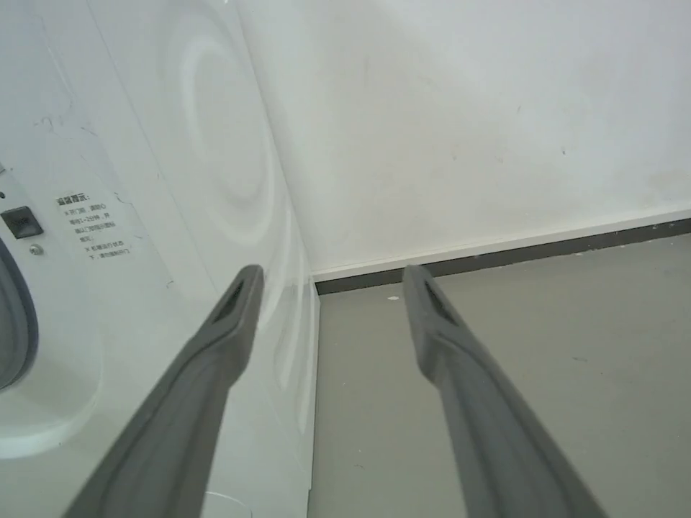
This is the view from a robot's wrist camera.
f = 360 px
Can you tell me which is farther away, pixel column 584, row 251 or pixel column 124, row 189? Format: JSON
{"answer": "pixel column 584, row 251"}
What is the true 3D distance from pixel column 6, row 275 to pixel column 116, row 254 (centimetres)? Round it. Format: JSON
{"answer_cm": 12}
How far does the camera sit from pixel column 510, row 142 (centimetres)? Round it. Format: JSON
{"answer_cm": 71}
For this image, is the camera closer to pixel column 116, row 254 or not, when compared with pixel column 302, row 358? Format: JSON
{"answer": true}
